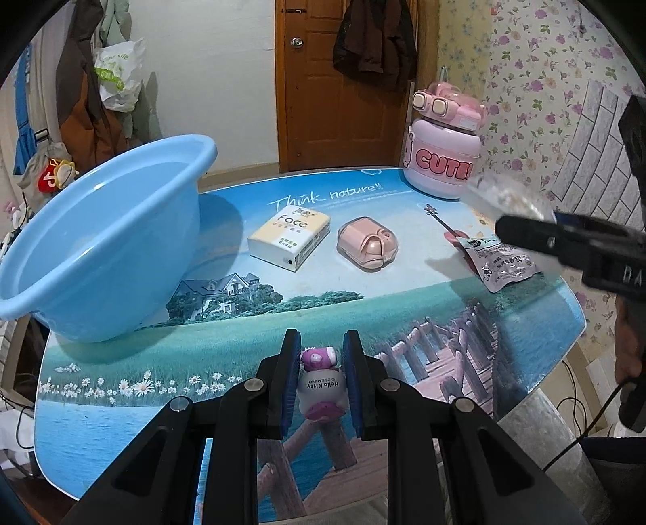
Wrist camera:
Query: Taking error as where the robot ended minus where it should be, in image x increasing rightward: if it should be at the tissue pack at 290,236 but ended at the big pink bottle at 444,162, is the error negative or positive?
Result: positive
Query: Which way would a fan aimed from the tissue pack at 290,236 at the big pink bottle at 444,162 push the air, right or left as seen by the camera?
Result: right
